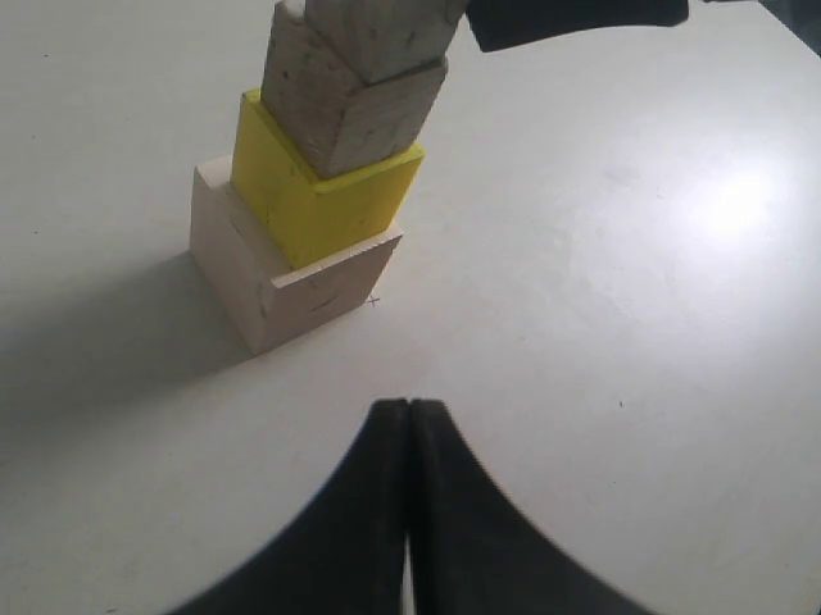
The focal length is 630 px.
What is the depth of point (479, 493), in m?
0.083
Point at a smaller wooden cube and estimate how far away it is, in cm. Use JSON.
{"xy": [275, 301], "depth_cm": 30.5}
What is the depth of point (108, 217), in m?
0.380
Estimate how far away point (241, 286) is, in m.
0.331
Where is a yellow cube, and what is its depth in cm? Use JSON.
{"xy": [314, 217], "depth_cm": 26.9}
